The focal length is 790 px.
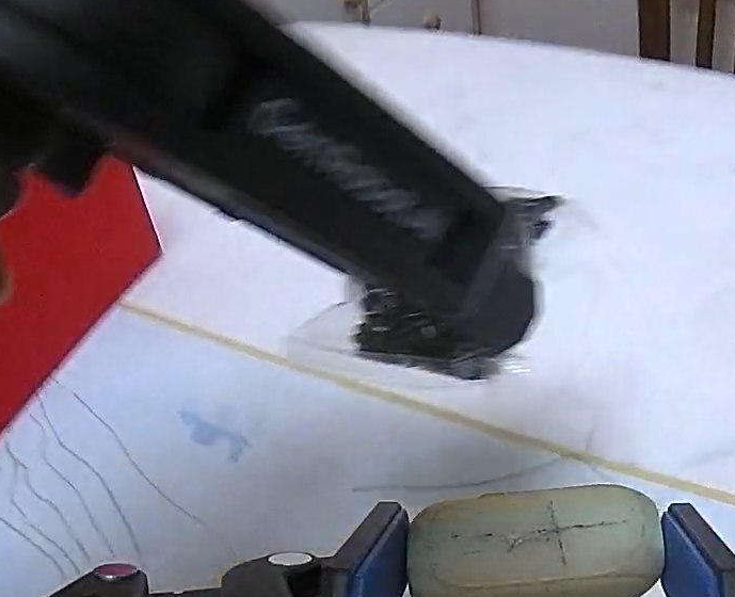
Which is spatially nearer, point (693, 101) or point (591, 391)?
point (591, 391)

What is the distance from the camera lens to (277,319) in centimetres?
33.3

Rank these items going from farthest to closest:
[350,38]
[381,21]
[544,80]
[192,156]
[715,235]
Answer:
[381,21] > [350,38] > [544,80] > [715,235] > [192,156]

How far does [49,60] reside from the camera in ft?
0.238

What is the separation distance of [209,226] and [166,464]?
0.496ft

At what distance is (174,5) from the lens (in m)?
0.075

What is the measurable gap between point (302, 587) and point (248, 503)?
17.1cm

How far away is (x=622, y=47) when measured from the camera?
111.4 centimetres

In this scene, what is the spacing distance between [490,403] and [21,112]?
0.668ft

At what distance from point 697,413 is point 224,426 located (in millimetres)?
169

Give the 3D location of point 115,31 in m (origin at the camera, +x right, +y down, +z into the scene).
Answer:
(-0.026, -0.026, 0.074)

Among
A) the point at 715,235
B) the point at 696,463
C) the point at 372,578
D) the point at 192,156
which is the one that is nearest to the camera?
the point at 192,156

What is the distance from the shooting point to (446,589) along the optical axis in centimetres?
12.8

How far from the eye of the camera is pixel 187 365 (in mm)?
322

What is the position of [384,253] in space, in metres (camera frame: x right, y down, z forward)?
(0.002, -0.006, 0.101)

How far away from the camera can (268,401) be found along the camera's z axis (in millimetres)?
297

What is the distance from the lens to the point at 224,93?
8.1 cm

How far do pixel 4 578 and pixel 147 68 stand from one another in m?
0.241

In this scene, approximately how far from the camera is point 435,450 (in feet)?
0.865

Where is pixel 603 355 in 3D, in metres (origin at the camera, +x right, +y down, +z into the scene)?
(0.085, 0.021, 0.281)

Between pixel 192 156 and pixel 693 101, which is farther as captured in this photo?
pixel 693 101

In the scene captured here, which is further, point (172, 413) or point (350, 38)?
point (350, 38)

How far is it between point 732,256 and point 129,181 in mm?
270
